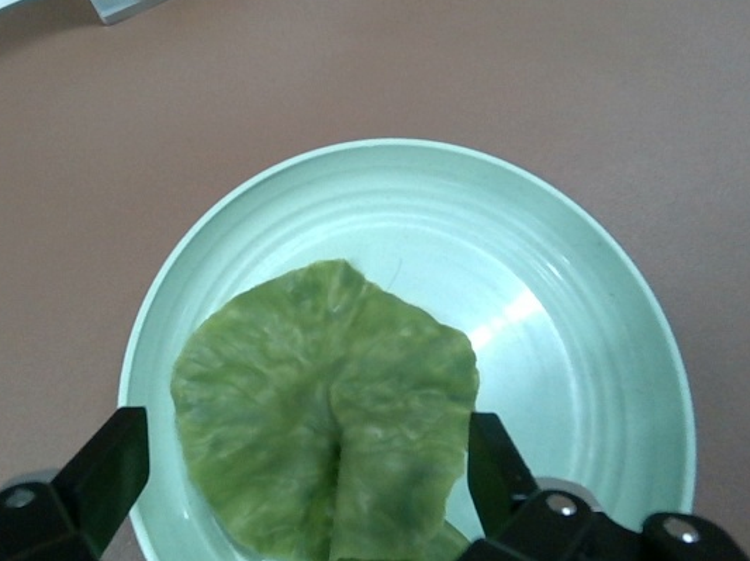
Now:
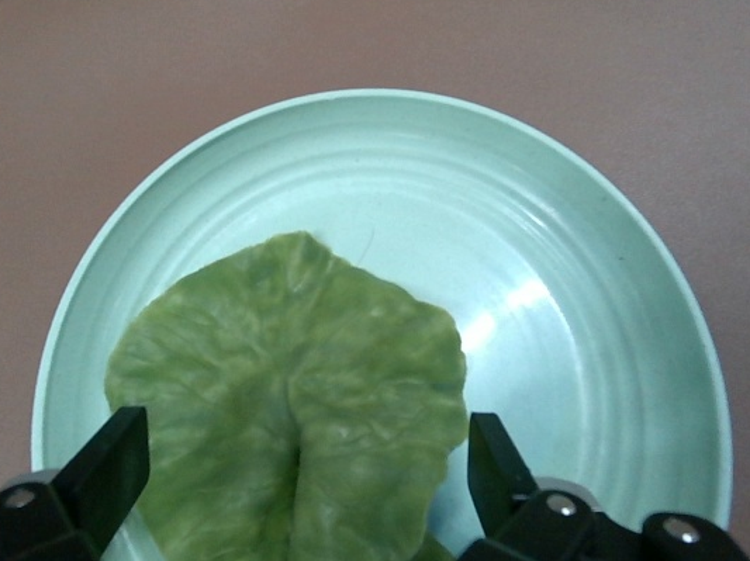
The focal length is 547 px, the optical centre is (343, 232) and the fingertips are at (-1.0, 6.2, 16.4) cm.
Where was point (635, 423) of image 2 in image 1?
[618, 432]
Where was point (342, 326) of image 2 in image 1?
[376, 344]
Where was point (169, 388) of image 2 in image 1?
[226, 391]
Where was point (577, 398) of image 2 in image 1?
[571, 409]
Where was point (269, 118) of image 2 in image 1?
[315, 161]
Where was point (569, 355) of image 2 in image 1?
[565, 373]
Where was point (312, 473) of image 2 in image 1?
[352, 466]
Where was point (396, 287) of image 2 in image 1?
[421, 311]
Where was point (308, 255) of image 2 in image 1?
[346, 280]
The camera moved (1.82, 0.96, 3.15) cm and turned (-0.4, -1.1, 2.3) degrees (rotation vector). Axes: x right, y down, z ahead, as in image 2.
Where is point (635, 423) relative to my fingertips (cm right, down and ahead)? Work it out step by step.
Match in image 1: (618, 432)
Lens distortion: small
Without the rotation = (618, 432) rotated by (0.4, 1.1, -2.3) degrees = (638, 418)
Parallax in y = 418 - 423 = -5 px, too small to triangulate
Depth by eye ≈ 16.3 cm
Right of the camera = (x - centre x) · depth / focal length = (635 - 343) · 16.3 / 547 = 8.7 cm
Down from the camera = (y - centre y) · depth / focal length = (423 - 232) · 16.3 / 547 = 5.7 cm
From the fingertips = (right, down, depth) - fingertips = (8.7, 5.7, 16.3) - (-1.0, 6.2, 16.4) = (9.7, -0.5, -0.1) cm
Between the fingers? no
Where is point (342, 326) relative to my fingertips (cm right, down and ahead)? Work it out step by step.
Match in image 1: (376, 344)
Lens distortion: small
Without the rotation = (376, 344) rotated by (0.4, 1.1, -2.3) degrees = (391, 339)
Parallax in x = 391 - 342 = 49 px
Pixels from centre = 391 - 343 = 48 px
Depth = (focal length · move right - pixels from centre · move ahead) / parallax = (547 · 1.82 - 48 · 3.15) / 49 = (995.54 - 151.2) / 49 = 844.34 / 49 = 17.2 cm
Right of the camera = (x - centre x) · depth / focal length = (342 - 343) · 17.2 / 547 = 0.0 cm
Down from the camera = (y - centre y) · depth / focal length = (326 - 232) · 17.2 / 547 = 3.0 cm
From the fingertips = (right, down, depth) - fingertips = (0.0, 3.0, 17.2) - (-1.0, 6.2, 16.4) = (1.0, -3.2, 0.8) cm
Between the fingers? no
